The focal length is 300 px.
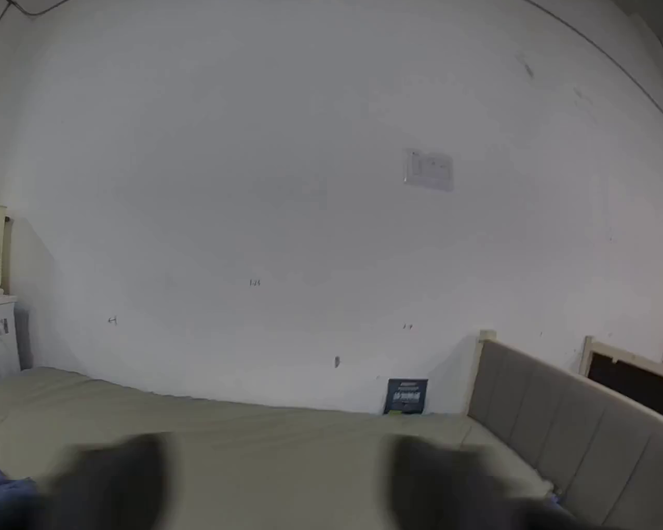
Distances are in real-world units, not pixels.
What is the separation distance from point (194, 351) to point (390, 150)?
1.138m

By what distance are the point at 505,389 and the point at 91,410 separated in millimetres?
1428

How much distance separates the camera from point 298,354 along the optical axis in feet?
3.593

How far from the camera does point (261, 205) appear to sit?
3.611 ft

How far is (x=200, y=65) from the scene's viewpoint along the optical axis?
1094 mm

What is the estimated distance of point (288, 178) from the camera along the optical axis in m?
1.114

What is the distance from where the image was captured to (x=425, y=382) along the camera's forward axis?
114.1cm

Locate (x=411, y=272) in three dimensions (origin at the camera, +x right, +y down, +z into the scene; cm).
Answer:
(31.6, 2.3, 114.9)

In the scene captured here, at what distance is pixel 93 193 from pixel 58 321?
657 millimetres

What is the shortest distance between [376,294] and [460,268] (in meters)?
0.381

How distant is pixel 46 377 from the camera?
77.1 cm

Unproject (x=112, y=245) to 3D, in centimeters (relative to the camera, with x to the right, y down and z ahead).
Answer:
(-93.0, -11.7, 103.2)

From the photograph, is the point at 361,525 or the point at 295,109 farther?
the point at 295,109

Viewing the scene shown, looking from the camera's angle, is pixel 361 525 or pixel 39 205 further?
pixel 39 205

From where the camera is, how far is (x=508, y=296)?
1.191 metres

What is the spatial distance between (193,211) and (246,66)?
716 millimetres

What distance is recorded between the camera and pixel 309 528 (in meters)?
0.424

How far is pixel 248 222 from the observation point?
3.588 ft

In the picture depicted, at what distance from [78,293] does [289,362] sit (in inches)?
40.94

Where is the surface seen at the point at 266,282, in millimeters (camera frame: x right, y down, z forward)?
(-246, 65, 1093)
